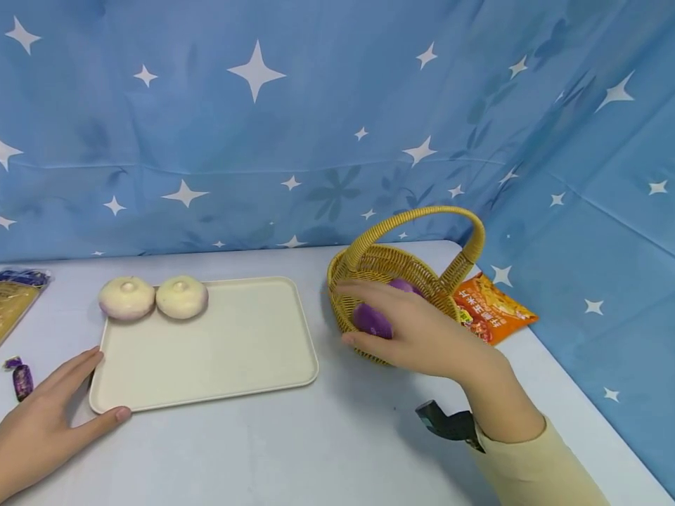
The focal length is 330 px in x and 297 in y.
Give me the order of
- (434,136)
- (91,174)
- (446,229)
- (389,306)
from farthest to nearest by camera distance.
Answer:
1. (446,229)
2. (434,136)
3. (91,174)
4. (389,306)

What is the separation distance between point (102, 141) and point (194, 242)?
236 mm

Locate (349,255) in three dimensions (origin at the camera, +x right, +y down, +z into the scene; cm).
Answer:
(1.5, 0.4, 44.1)

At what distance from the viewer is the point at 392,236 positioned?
754 millimetres

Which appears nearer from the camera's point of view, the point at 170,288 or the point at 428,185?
the point at 170,288

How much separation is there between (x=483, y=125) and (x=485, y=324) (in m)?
0.37

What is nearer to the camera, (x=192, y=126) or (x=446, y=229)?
(x=192, y=126)

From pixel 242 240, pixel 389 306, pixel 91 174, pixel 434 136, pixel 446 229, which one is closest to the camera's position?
pixel 389 306

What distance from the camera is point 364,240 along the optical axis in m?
0.42

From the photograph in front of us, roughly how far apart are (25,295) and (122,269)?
0.472 ft

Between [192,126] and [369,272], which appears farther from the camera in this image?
[369,272]

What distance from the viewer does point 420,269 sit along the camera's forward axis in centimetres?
62.4

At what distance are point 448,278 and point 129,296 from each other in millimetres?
497

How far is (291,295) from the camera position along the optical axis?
0.57m

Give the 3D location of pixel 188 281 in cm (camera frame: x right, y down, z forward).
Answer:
(-22.7, 4.8, 48.3)

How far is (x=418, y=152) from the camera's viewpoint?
22.08 inches

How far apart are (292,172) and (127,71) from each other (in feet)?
0.79

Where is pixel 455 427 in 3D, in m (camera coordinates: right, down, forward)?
(0.127, 0.210, 0.376)

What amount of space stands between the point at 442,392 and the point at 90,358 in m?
0.50

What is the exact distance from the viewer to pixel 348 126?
0.46 m

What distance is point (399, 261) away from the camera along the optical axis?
25.44 inches

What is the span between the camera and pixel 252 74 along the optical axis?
36.6 cm

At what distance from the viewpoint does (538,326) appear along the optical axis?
63.4 centimetres
